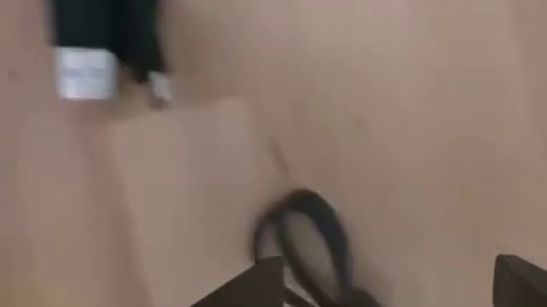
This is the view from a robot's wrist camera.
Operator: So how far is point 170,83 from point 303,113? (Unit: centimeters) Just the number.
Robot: 3.8
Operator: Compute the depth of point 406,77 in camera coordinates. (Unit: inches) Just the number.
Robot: 5.2
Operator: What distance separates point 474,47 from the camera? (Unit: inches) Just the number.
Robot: 5.0
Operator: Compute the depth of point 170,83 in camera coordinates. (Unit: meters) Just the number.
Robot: 0.142
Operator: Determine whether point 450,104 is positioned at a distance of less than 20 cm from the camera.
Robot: Yep
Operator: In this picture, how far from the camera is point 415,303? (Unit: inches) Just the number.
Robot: 5.4
